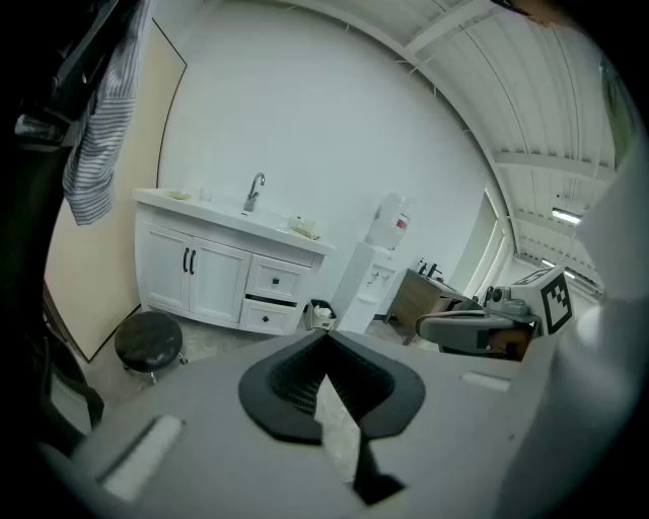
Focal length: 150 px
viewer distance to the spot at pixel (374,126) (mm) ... 982
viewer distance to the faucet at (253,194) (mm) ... 938
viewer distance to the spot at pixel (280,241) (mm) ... 681
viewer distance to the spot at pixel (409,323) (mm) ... 1480
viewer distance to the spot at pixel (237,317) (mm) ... 754
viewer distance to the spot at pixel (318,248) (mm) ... 697
